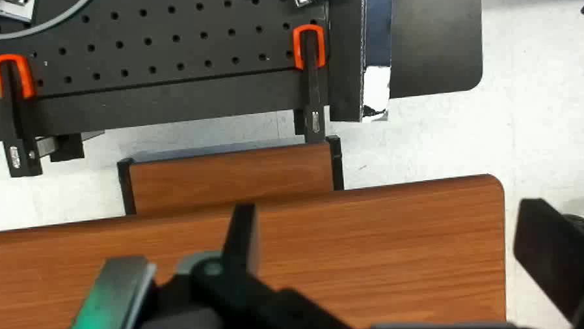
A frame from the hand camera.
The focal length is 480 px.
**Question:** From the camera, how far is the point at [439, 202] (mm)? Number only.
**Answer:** 433

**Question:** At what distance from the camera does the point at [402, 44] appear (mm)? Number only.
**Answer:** 443

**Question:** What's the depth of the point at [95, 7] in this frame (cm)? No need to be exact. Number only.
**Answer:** 40

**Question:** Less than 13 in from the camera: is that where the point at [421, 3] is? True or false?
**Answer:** False

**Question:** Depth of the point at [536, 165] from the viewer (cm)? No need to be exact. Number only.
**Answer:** 120

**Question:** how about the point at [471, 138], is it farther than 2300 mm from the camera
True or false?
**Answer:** False

